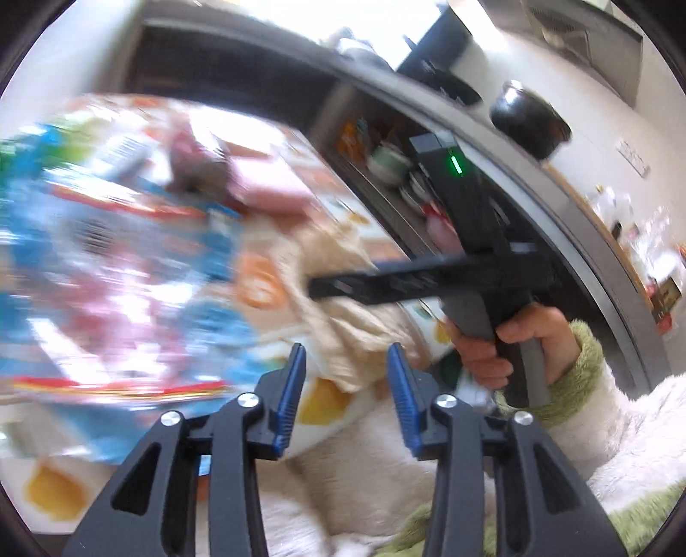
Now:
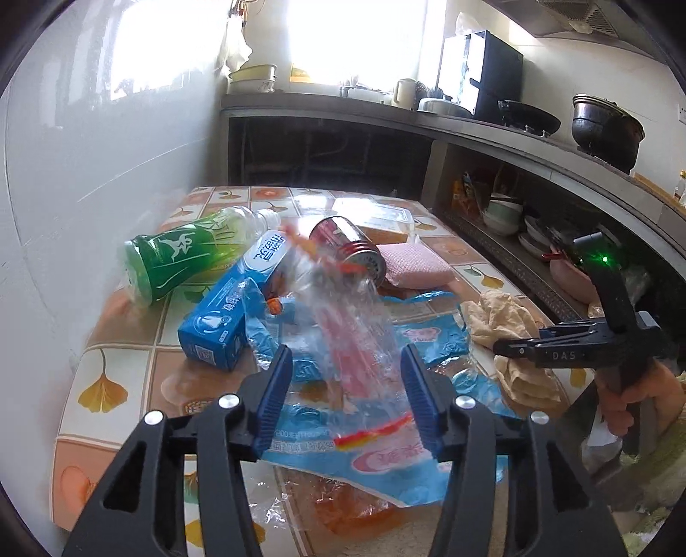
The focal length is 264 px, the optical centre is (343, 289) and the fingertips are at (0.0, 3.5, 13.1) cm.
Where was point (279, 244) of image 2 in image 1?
[130, 149]
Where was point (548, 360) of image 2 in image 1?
[385, 293]
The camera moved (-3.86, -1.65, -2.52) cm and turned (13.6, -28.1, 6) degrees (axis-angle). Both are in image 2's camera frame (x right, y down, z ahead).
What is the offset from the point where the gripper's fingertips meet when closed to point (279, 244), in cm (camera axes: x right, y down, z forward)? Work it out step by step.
Same point in image 1: (130, 149)
Lens distortion: too large to triangulate
Depth by eye ≈ 30.2 cm
Right of the camera ≈ -7.5 cm
Down from the camera ≈ -5.2 cm
Offset = (right, down, depth) − fingertips = (-7.5, -5.2, 30.2) − (0.0, 3.5, 13.1) = (-7.5, -8.7, 17.1) cm
Between the fingers? no
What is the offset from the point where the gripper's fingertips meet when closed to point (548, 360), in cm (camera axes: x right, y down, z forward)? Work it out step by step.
Same point in image 1: (385, 293)
Lens distortion: too large to triangulate
Depth by eye ≈ 15.1 cm
Right of the camera ≈ 15.7 cm
Down from the camera ≈ 5.5 cm
Offset = (right, down, depth) − fingertips = (15.7, 5.5, 15.1) − (0.0, 3.5, 13.1) = (15.7, 2.0, 2.0) cm
Between the fingers? no
